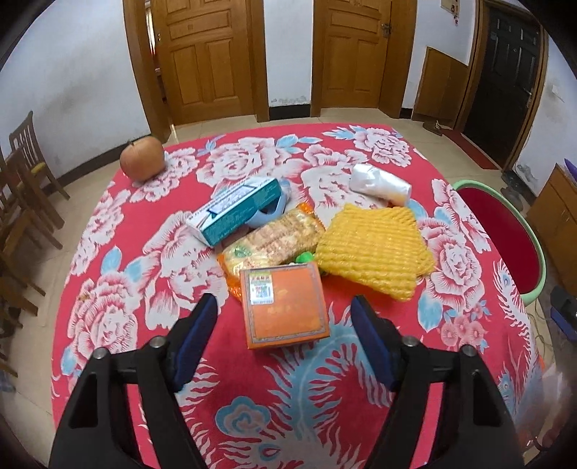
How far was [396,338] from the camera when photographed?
0.244ft

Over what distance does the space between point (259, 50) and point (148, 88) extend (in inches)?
34.14

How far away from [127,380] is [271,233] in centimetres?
14.8

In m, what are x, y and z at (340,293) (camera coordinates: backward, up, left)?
(-0.171, -0.043, -0.044)

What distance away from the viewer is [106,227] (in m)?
0.22

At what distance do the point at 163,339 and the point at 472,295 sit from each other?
0.25 m

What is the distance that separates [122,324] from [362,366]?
0.20 metres

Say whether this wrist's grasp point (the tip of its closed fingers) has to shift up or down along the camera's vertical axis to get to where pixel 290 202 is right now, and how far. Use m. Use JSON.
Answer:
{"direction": "up", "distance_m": 0.074}

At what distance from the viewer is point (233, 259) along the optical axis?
0.17 m

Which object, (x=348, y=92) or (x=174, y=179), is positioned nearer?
(x=174, y=179)

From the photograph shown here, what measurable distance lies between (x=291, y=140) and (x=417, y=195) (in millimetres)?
204

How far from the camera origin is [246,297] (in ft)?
0.36

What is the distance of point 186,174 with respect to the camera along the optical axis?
280mm

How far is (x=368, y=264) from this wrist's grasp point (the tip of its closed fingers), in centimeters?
5.8

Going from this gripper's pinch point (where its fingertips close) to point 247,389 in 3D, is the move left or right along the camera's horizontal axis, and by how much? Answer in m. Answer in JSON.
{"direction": "left", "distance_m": 0.026}

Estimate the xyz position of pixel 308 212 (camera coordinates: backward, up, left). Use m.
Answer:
(-0.207, 0.025, -0.021)

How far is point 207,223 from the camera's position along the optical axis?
17.5 cm

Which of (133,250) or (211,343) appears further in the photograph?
(133,250)

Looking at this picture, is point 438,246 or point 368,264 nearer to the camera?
point 368,264

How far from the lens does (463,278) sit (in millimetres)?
171

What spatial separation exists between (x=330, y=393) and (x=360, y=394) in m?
0.02

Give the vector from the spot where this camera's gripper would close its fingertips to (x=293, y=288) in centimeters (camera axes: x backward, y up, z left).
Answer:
(1.6, 0.9, -0.4)

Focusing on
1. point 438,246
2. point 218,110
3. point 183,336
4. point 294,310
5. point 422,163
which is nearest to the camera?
point 183,336

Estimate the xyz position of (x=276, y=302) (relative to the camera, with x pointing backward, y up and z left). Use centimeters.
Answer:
(-11.0, -3.2, 0.5)

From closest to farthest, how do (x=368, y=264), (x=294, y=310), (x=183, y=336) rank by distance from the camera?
(x=183, y=336)
(x=294, y=310)
(x=368, y=264)

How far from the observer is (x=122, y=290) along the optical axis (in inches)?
6.70

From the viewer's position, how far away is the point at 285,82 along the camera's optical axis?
4.589ft
